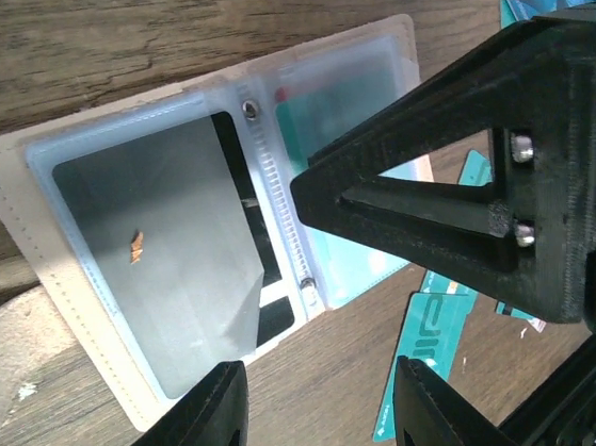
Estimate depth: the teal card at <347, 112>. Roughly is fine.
156 mm
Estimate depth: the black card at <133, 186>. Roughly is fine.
126 mm
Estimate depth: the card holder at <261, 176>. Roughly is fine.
148 mm
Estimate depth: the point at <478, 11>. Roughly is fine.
200 mm
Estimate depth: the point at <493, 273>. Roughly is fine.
102 mm
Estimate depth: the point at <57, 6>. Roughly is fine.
113 mm
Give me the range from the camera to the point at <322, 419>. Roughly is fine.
197 mm
